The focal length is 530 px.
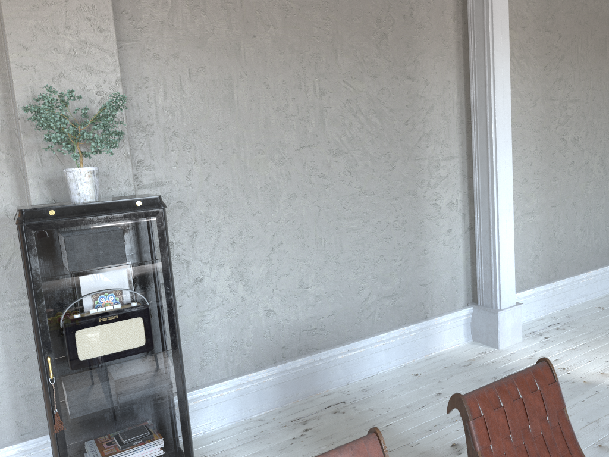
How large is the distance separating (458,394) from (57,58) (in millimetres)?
2258

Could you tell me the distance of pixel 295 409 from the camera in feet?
11.0

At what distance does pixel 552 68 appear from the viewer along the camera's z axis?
15.1 ft

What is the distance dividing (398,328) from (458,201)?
1.11 meters

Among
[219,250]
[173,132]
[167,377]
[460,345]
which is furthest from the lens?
[460,345]

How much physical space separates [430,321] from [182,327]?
1.89 meters

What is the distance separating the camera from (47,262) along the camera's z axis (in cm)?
209

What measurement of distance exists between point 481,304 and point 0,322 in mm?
3267

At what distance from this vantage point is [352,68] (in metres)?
3.51

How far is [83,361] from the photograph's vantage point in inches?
86.4

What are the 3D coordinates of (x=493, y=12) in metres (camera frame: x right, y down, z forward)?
(1.19, -1.54, 3.77)

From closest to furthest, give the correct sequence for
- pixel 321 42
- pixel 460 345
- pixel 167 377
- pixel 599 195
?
pixel 167 377
pixel 321 42
pixel 460 345
pixel 599 195

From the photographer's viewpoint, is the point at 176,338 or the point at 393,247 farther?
the point at 393,247

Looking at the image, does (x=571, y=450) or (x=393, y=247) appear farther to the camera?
(x=393, y=247)

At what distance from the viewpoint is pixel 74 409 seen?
2188 millimetres

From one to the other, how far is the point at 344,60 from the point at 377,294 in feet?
5.33

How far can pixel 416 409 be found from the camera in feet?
10.6

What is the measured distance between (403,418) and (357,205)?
1400 mm

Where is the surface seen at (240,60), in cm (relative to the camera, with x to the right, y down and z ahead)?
(-51, -99, 310)

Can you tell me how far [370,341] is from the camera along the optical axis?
3.73 m

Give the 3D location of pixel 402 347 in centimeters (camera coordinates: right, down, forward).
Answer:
(56, 88, 393)

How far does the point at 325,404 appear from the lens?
11.1 feet

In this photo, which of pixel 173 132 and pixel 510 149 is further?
pixel 510 149
